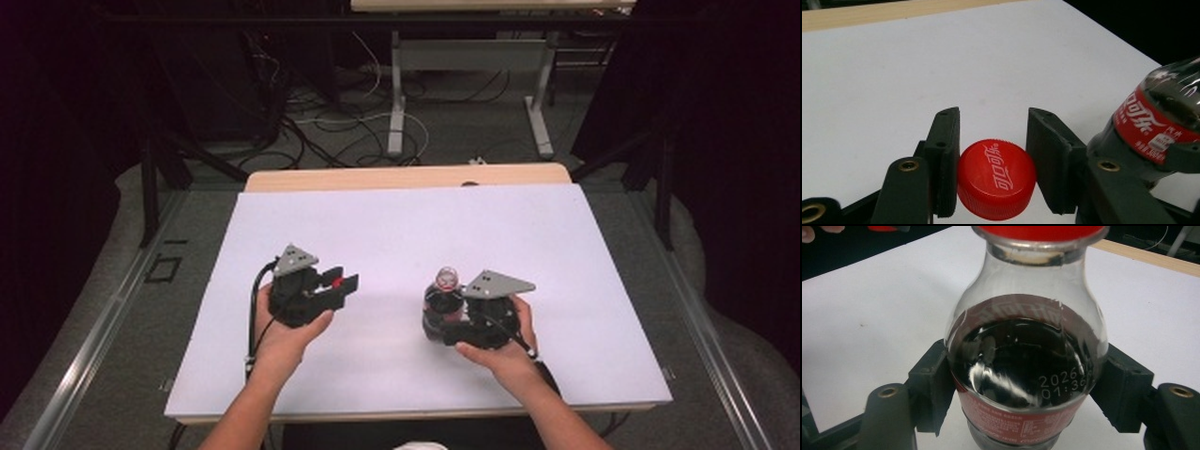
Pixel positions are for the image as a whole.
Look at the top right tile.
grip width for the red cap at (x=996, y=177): 2.8 cm
